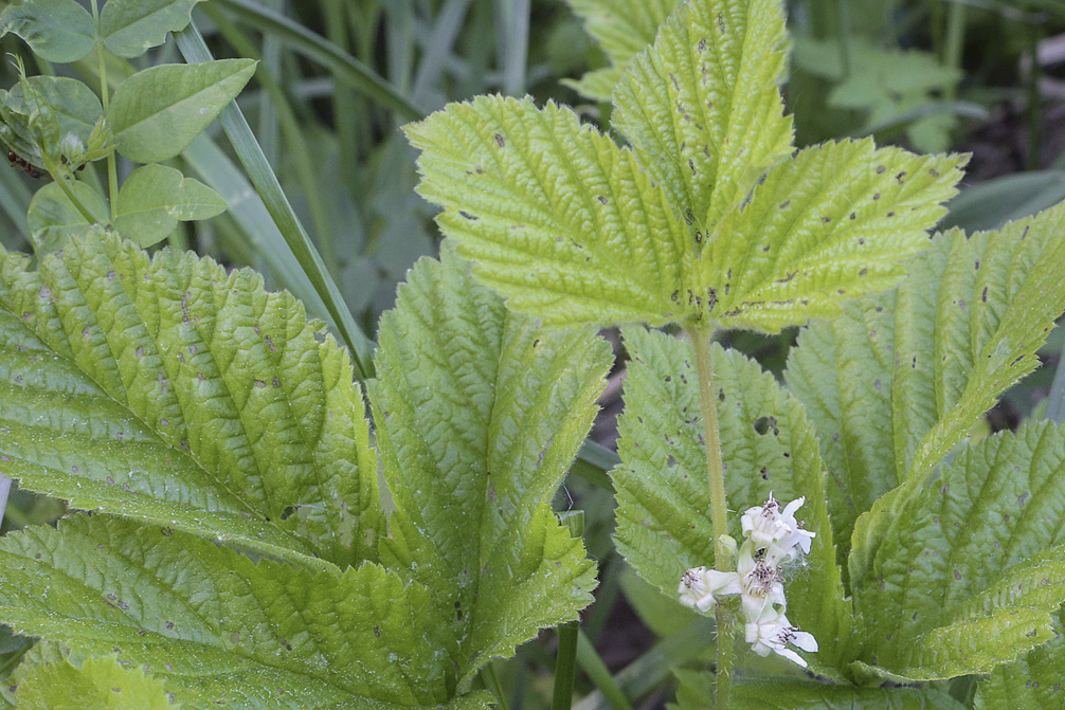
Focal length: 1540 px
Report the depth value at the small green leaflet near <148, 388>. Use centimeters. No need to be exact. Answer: about 22 centimeters
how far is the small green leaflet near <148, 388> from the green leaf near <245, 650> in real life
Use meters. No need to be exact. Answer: about 0.04 meters
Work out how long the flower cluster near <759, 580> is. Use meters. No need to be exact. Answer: about 0.02 meters
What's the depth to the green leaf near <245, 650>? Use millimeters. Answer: about 209 millimeters
